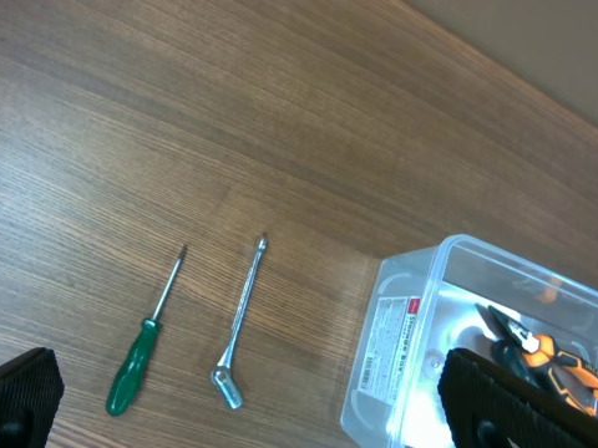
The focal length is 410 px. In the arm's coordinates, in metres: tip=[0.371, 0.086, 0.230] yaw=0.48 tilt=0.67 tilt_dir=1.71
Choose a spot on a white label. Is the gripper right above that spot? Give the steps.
White label: pixel (398, 309)
Spot straight below the gripper: (174, 313)
Error right in the image: about 0.169 m
Error up in the image: about 0.007 m
Image right, in the arm's axes = (cos(yaw), sin(yaw)) = (cos(0.48), sin(0.48)) = (0.887, 0.462)
Image up, in the arm's axes = (-sin(yaw), cos(yaw)) = (-0.462, 0.887)
Move = error right * image right + error up * image up = 0.169 * (0.887, 0.462) + 0.007 * (-0.462, 0.887) = (0.147, 0.084) m
New position = tip + move = (0.371, 0.086) + (0.147, 0.084) = (0.518, 0.170) m
Length of the move = sqrt(0.147^2 + 0.084^2) = 0.169 m
Lined up (within 0.02 m)? 0.169 >= 0.02, so no
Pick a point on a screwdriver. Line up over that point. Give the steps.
Screwdriver: pixel (126, 383)
Spot straight below the gripper: (174, 313)
Error right in the image: about -0.034 m
Error up in the image: about -0.052 m
Image right, in the arm's axes = (cos(yaw), sin(yaw)) = (cos(0.48), sin(0.48)) = (0.887, 0.462)
Image up, in the arm's axes = (-sin(yaw), cos(yaw)) = (-0.462, 0.887)
Move = error right * image right + error up * image up = -0.034 * (0.887, 0.462) + (-0.052) * (-0.462, 0.887) = (-0.006, -0.062) m
New position = tip + move = (0.371, 0.086) + (-0.006, -0.062) = (0.365, 0.024) m
Length of the move = sqrt((-0.006)^2 + (-0.062)^2) = 0.062 m
Already lined up (within 0.02 m)? 0.062 >= 0.02, so no
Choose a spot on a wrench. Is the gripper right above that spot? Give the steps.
Wrench: pixel (221, 377)
Spot straight below the gripper: (174, 313)
Error right in the image: about 0.039 m
Error up in the image: about -0.051 m
Image right, in the arm's axes = (cos(yaw), sin(yaw)) = (cos(0.48), sin(0.48)) = (0.887, 0.462)
Image up, in the arm's axes = (-sin(yaw), cos(yaw)) = (-0.462, 0.887)
Move = error right * image right + error up * image up = 0.039 * (0.887, 0.462) + (-0.051) * (-0.462, 0.887) = (0.058, -0.027) m
New position = tip + move = (0.371, 0.086) + (0.058, -0.027) = (0.429, 0.059) m
Length of the move = sqrt(0.058^2 + (-0.027)^2) = 0.064 m
Lined up (within 0.02 m)? 0.064 >= 0.02, so no
